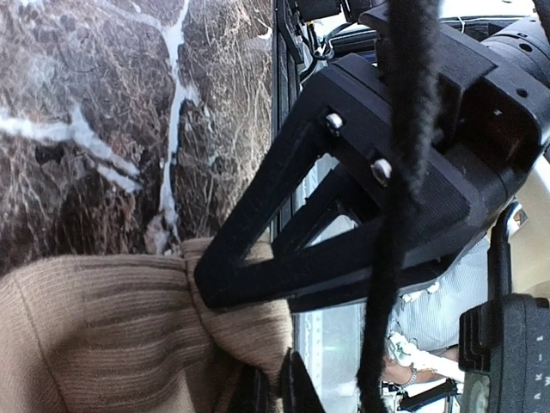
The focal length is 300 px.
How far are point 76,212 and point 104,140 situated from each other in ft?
0.075

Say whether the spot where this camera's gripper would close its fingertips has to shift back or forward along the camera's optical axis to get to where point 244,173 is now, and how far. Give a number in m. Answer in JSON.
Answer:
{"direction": "forward", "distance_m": 0.071}

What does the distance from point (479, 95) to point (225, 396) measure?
0.394 feet

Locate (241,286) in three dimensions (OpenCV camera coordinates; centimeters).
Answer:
(-0.8, 2.3, 8.4)

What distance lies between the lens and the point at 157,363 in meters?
0.064

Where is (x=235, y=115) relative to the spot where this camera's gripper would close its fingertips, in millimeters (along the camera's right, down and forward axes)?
(-20, -103, 69)

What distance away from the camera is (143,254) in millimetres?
80

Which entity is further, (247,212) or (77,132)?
(247,212)

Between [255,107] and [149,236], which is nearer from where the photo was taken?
[149,236]

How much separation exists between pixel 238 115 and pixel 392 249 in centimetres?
12.2

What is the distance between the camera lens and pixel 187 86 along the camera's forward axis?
0.383ft

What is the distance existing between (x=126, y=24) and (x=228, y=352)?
0.382 ft

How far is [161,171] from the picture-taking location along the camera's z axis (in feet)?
0.321

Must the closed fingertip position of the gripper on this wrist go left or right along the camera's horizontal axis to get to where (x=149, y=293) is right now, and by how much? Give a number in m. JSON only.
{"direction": "left", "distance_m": 0.033}

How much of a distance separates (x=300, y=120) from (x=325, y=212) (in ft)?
0.139

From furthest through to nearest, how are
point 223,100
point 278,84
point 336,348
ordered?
1. point 336,348
2. point 278,84
3. point 223,100

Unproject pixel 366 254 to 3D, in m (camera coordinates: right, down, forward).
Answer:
(0.026, 0.012, 0.073)

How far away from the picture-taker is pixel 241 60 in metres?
0.177

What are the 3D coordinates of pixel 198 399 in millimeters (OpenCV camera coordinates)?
(-22, 60, 77)

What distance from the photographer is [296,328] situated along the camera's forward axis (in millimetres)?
205

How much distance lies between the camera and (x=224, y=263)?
88 mm

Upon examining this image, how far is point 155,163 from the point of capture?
95 mm

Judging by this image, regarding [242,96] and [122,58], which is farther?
[242,96]

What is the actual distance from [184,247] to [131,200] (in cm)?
2.7

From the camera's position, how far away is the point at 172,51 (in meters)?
0.108

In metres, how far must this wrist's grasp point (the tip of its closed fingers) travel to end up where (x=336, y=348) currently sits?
0.276

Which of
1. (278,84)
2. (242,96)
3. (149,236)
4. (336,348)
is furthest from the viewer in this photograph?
(336,348)
